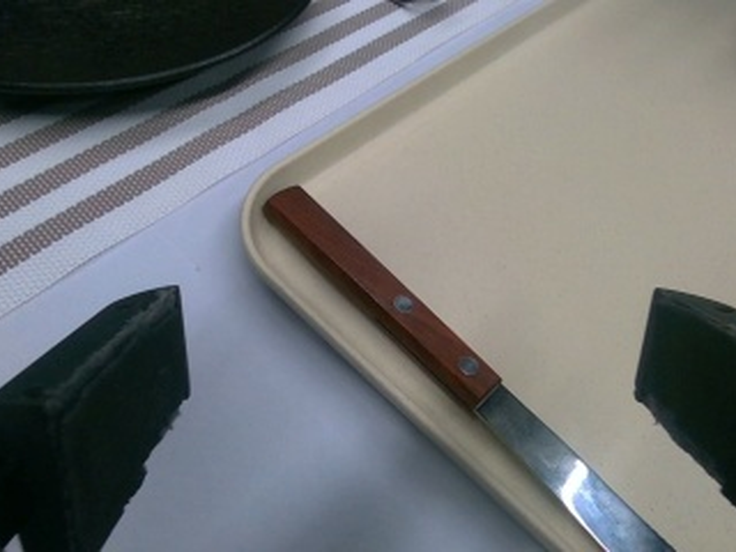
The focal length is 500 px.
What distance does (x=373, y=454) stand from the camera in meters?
0.144

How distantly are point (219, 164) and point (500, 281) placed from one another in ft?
0.389

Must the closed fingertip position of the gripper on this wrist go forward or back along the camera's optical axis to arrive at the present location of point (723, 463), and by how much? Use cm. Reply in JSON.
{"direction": "back", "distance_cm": 3.9}

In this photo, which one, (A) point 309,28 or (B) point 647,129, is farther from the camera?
(A) point 309,28

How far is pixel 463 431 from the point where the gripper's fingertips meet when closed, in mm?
52

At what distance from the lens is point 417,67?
0.814 feet

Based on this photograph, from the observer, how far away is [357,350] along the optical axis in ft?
0.515

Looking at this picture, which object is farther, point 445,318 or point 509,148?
point 509,148

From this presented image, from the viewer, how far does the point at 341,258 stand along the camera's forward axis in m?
0.165

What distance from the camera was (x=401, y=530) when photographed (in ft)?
0.438

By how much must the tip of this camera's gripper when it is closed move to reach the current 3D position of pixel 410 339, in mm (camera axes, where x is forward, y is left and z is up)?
(39, -3, -12)

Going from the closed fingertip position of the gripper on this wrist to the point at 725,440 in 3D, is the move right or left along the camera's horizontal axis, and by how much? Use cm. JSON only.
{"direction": "right", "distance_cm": 4.4}

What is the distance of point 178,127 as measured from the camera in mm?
209

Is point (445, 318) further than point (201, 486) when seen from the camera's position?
Yes

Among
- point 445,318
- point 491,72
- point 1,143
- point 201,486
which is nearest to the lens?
point 201,486

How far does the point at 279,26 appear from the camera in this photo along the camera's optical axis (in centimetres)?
21.6

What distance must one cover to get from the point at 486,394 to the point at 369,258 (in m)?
0.057

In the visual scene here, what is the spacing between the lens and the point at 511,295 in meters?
0.176

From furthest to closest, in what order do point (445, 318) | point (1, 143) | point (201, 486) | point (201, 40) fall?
1. point (201, 40)
2. point (1, 143)
3. point (445, 318)
4. point (201, 486)

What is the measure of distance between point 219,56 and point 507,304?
148mm

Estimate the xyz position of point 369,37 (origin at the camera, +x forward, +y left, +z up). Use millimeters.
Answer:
(259, -1, 124)

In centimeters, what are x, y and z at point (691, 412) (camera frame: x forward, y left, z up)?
(8.1, -5.3, -2.2)

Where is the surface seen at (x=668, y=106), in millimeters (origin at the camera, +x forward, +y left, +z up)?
(247, -150, 84)

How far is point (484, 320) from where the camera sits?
16.9cm

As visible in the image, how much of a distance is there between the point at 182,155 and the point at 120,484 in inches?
6.22

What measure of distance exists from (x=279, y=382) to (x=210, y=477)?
0.106 feet
